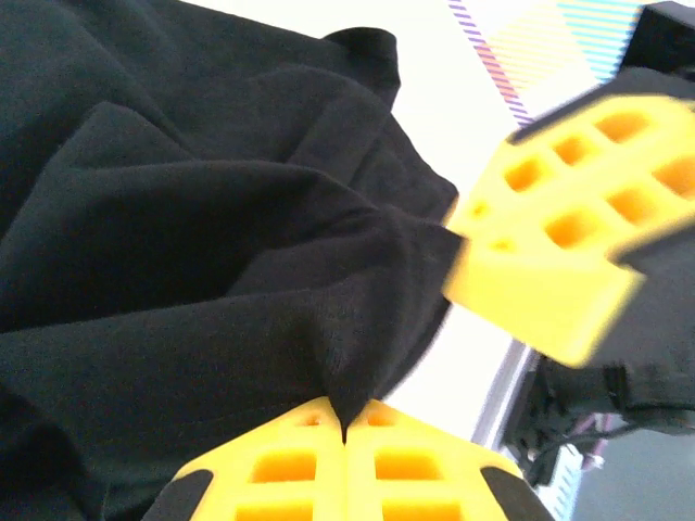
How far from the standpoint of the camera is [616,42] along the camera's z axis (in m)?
0.497

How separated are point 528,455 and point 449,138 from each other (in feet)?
1.013

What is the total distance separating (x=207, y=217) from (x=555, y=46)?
1.821 ft

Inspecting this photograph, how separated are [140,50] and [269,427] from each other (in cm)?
23.2

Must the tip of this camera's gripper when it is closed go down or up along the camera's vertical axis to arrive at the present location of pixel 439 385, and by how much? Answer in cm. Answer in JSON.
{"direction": "down", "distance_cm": 6.3}

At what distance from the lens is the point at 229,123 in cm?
25.0

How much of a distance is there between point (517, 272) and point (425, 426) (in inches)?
1.48

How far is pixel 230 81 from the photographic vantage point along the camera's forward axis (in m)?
0.267

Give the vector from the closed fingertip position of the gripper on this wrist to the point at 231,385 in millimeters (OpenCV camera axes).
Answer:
(-27, -6, 8)

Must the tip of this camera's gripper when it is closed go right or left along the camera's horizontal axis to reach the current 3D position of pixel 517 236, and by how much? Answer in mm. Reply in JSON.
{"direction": "right", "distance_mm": 38}

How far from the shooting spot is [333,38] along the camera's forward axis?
0.351m

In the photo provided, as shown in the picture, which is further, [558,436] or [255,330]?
[558,436]

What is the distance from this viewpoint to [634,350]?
0.102 meters

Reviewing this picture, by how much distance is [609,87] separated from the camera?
10.5cm

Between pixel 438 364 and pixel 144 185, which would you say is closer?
pixel 144 185

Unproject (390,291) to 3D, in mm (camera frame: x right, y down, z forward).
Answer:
(10, 6, 90)

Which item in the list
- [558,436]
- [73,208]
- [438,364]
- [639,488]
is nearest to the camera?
[73,208]

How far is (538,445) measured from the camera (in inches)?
15.25

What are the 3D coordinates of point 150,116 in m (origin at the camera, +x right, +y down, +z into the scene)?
(-0.084, -0.064, 0.187)

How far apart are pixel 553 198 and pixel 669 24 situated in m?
0.066

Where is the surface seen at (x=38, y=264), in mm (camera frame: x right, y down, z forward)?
(-94, 1, 131)

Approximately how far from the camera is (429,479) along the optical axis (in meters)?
0.071

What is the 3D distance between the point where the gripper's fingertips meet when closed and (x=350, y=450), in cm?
2.5

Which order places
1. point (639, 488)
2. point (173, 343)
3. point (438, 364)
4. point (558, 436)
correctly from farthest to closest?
point (639, 488) → point (558, 436) → point (438, 364) → point (173, 343)

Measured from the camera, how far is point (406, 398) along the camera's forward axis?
0.316 m

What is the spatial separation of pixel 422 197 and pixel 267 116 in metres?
0.147

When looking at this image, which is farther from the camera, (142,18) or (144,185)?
(142,18)
